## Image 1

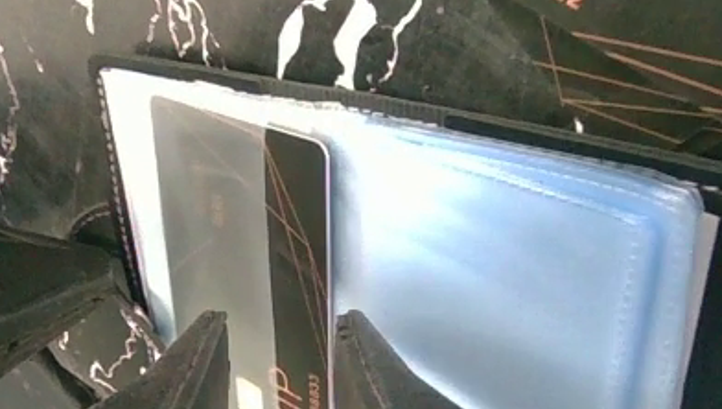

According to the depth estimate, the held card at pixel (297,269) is 16.9 cm from the camera.
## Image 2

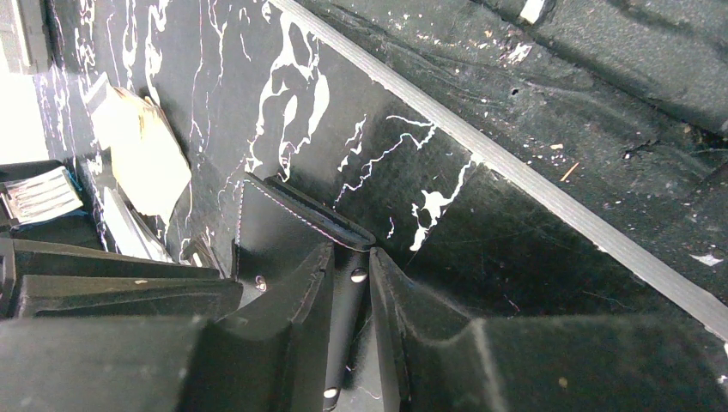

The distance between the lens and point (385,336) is 9.3 cm.
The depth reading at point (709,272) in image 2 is 9.6 cm.
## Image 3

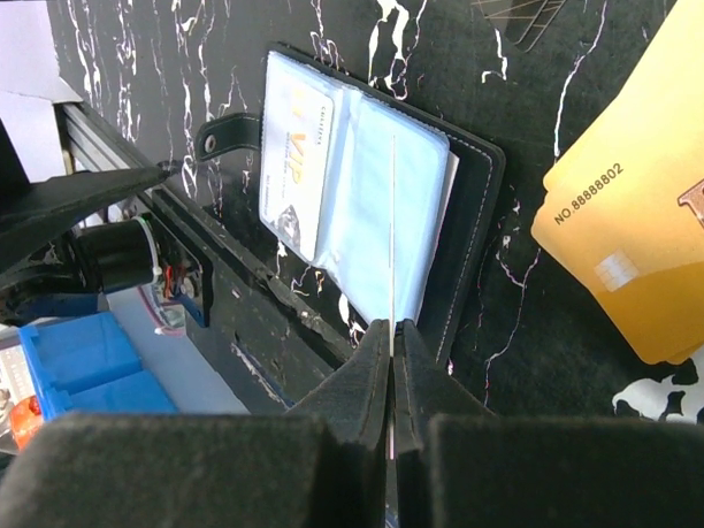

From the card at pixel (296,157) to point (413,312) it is 10.2 cm.
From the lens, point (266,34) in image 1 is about 16.7 cm away.
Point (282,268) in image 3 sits 31.9 cm from the camera.
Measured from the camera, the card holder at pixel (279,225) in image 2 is 16.8 cm away.
